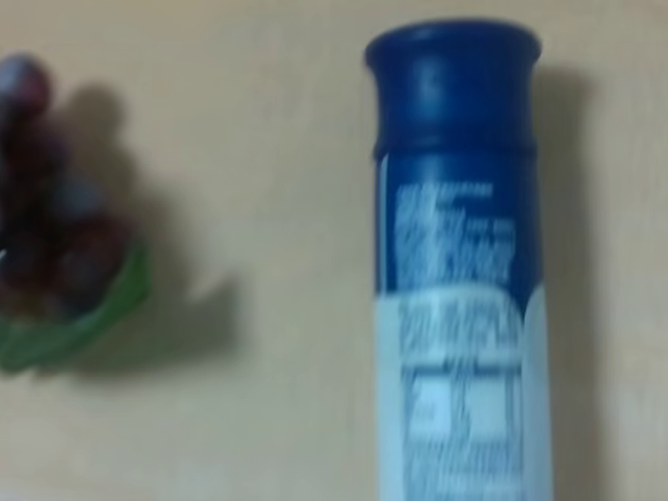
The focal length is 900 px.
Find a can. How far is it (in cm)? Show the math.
Pixel: (461, 337)
Edge pixels: (375, 341), (545, 336)
Apparent size = √((545 − 375)² + (341 − 336)²) = 170 px
True size ≈ 4.6 cm
Distance from the camera = focal length × true size ÷ apparent size = 900 × 4.6 ÷ 170 = 24.4 cm
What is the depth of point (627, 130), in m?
0.280
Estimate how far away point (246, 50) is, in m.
0.295
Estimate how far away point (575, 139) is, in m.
0.282
